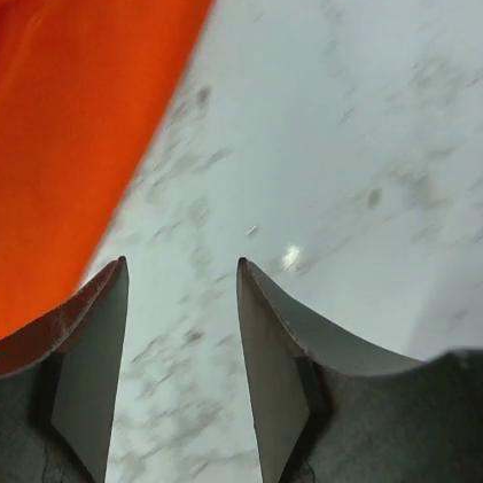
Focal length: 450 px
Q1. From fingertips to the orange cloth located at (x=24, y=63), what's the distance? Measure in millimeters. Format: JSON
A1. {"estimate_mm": 226}

